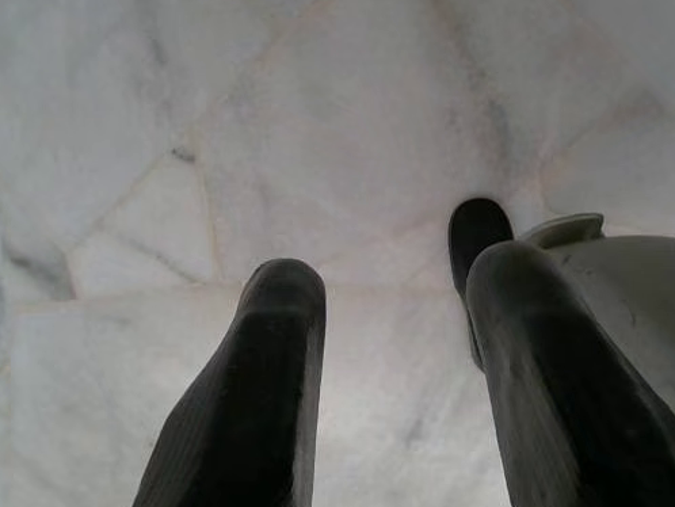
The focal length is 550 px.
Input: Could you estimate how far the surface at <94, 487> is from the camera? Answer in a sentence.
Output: It's roughly 27.6 inches from the lens.
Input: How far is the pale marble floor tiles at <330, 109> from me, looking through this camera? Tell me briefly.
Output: About 24.0 inches from the camera.
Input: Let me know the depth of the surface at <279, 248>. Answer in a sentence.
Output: That's 24.9 inches.
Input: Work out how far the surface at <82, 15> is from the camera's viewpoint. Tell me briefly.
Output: Roughly 25.8 inches.
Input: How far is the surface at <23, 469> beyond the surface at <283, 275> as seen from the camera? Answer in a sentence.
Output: The surface at <23, 469> is farther by 24.6 inches.
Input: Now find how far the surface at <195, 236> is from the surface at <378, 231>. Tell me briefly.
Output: Roughly 8.4 inches in a straight line.
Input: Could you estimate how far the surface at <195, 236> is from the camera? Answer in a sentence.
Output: The surface at <195, 236> sits about 25.6 inches away.
